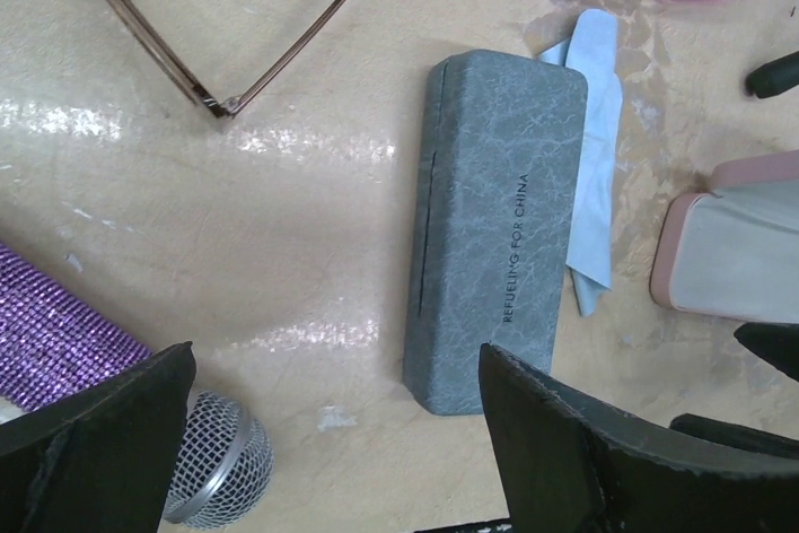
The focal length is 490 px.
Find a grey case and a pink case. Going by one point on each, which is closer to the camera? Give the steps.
Grey case: at (505, 106), depth ≈ 20.2 cm
Pink case: at (761, 185), depth ≈ 24.7 cm
Comparison: 20.2 < 24.7
Closer to the camera: grey case
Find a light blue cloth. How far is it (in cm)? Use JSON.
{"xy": [585, 53], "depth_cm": 23.9}
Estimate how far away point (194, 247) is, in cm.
20.6
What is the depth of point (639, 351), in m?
0.30
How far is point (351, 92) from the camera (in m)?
0.22
